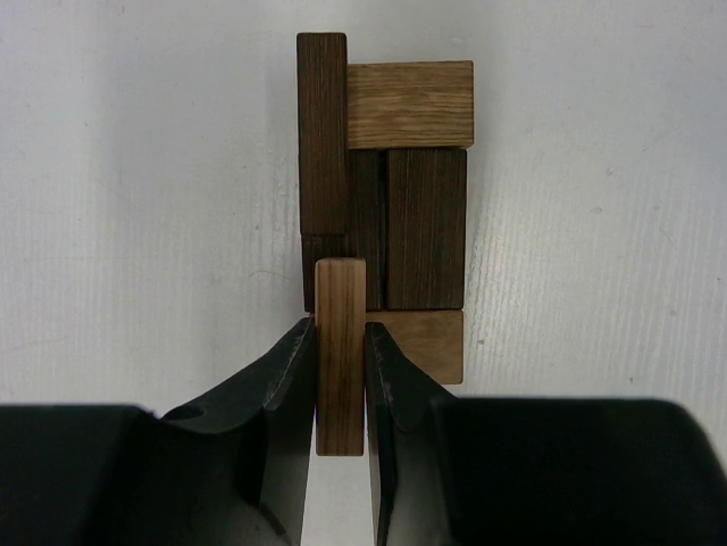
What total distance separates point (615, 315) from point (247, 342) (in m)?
0.167

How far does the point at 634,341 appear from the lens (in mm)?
201

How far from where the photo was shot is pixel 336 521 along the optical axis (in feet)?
0.694

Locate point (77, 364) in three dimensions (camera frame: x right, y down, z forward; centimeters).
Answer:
(-12.8, 3.8, 19.9)

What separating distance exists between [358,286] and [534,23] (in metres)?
0.139

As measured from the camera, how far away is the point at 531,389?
204 mm

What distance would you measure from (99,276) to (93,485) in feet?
0.614

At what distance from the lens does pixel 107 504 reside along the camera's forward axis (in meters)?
0.035

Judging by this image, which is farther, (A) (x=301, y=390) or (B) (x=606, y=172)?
(B) (x=606, y=172)

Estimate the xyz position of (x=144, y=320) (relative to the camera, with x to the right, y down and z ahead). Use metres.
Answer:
(-0.096, 0.018, 0.197)

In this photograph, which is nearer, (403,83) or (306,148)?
(306,148)

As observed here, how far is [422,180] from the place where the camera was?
0.161 metres

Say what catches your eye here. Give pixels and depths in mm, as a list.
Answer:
- tan block [341,358]: 133 mm
- tower [391,217]: 163 mm

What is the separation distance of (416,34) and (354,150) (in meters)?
0.064

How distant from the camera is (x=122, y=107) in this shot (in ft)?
0.605

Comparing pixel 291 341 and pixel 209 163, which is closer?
pixel 291 341

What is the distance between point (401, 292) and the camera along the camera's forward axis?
0.547ft

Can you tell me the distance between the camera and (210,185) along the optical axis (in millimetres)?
189
